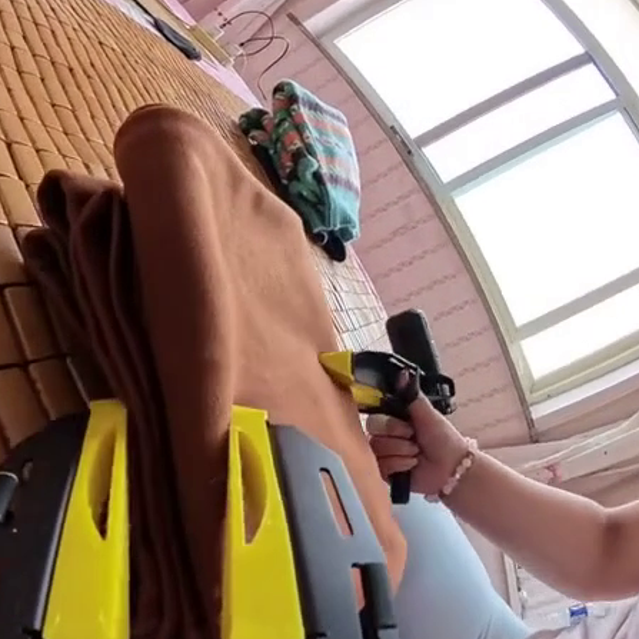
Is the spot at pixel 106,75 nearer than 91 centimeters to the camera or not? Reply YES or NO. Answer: YES
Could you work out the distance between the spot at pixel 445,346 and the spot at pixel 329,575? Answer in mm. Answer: around 1857 millimeters
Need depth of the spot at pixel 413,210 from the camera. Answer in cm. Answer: around 183.0 centimeters
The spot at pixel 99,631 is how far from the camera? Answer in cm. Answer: around 4.5 centimeters
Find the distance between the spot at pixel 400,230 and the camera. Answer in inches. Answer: around 72.7 inches
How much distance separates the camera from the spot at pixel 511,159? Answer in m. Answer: around 1.870 meters
